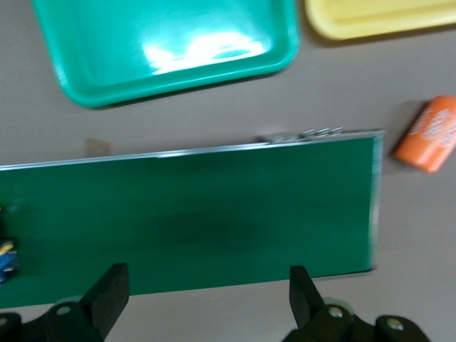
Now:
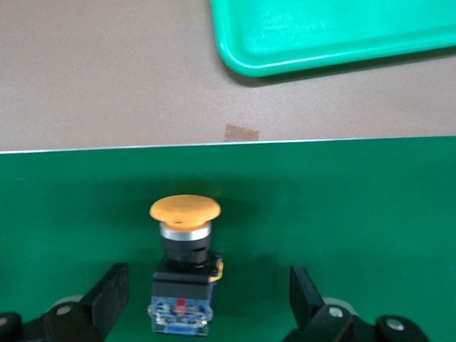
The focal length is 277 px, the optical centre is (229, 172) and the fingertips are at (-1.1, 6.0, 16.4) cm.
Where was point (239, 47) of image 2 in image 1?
[80, 83]
